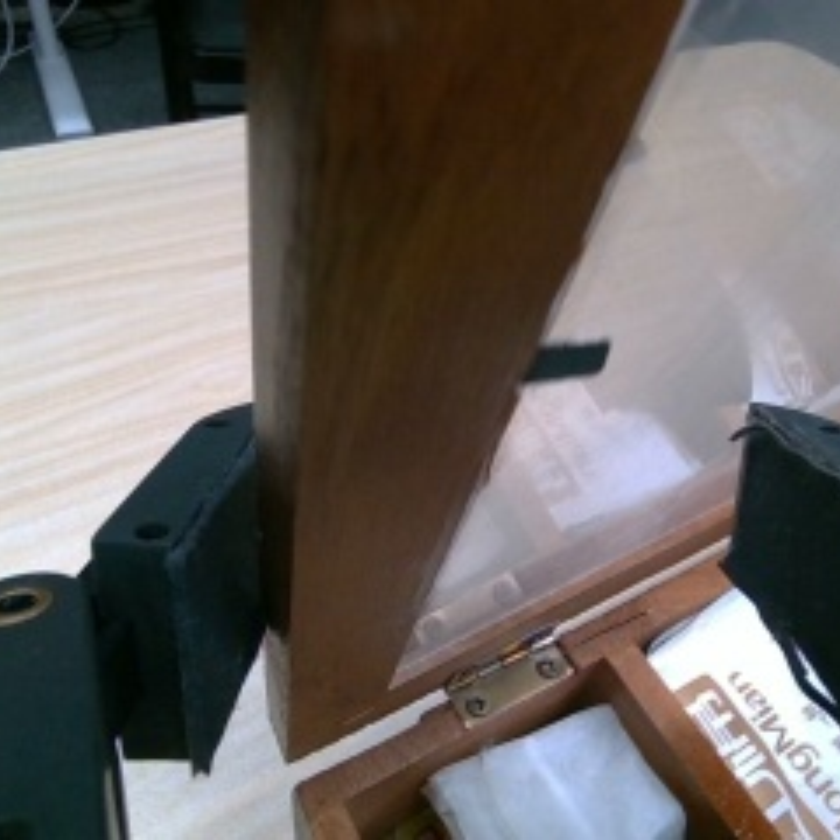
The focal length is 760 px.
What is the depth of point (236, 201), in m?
0.327
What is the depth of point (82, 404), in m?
0.239
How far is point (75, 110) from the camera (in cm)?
149.3
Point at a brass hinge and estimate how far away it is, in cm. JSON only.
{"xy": [530, 666], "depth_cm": 14.4}
